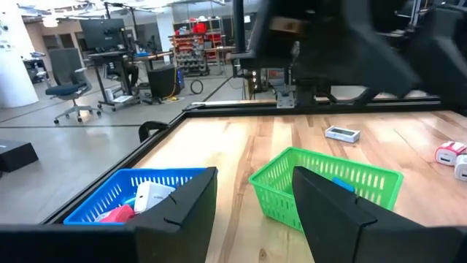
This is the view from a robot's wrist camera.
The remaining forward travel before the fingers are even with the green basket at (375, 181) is 16 centimetres.
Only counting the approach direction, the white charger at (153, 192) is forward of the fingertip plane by 16 centimetres.
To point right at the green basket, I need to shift 16 centimetres to the right and 10 centimetres down.
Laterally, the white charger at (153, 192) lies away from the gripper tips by 11 centimetres to the left.
